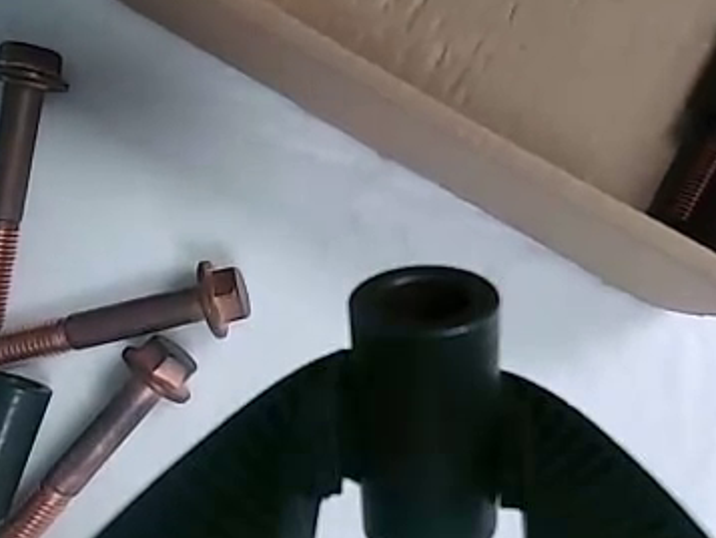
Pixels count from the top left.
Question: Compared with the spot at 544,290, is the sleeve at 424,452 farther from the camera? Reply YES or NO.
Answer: NO

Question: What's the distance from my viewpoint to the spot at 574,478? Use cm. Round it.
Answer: 11 centimetres

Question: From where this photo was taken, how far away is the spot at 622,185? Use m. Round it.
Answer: 0.25 metres

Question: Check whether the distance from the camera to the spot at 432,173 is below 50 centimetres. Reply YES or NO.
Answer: YES

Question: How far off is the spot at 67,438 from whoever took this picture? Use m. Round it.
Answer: 0.25 metres

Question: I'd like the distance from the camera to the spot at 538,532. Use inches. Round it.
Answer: 4 inches

